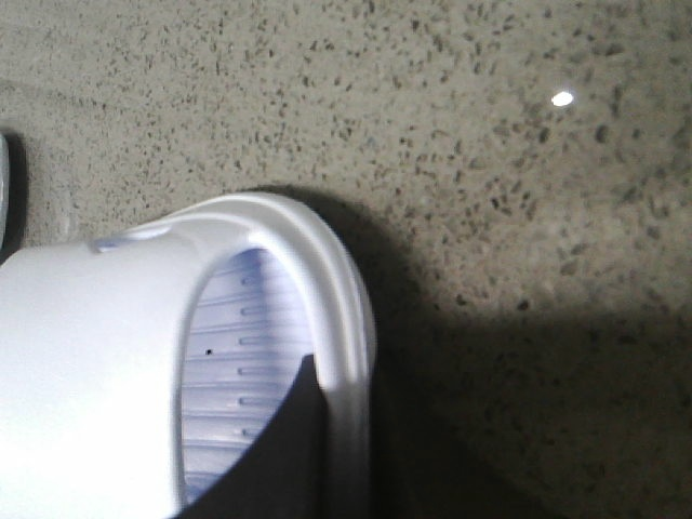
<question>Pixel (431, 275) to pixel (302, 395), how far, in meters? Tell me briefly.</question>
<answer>The real-world distance between pixel (431, 275) and pixel (302, 395) is approximately 0.045 meters.</answer>
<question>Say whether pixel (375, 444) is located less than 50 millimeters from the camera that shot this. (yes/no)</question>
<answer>no</answer>
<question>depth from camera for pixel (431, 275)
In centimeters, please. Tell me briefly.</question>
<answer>Along the camera's viewing axis, pixel (431, 275) is 12.3 centimeters out.</answer>
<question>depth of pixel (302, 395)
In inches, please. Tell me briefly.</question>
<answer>From where the picture was taken, pixel (302, 395) is about 3.7 inches away.</answer>
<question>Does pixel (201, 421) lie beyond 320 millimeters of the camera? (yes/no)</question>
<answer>no</answer>
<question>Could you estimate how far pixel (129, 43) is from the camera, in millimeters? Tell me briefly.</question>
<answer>Seen from the camera, pixel (129, 43) lies at a depth of 221 millimeters.</answer>
